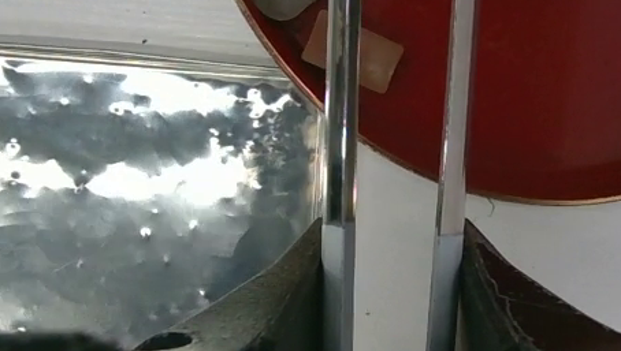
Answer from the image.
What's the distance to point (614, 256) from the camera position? About 27.1cm.
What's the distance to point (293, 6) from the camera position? About 22.9cm.
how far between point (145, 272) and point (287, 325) About 20.2cm.
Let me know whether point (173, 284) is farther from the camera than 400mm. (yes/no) No.
